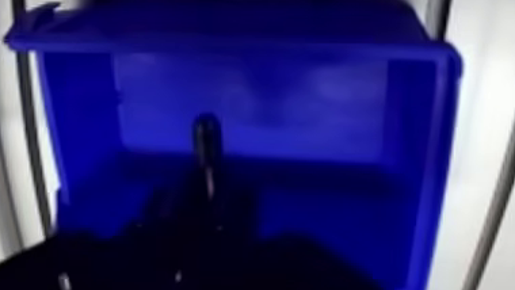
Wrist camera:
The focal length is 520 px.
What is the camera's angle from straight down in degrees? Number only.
27
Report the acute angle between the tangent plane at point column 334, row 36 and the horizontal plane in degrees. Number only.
88
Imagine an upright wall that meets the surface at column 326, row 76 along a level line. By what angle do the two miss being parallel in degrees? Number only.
88
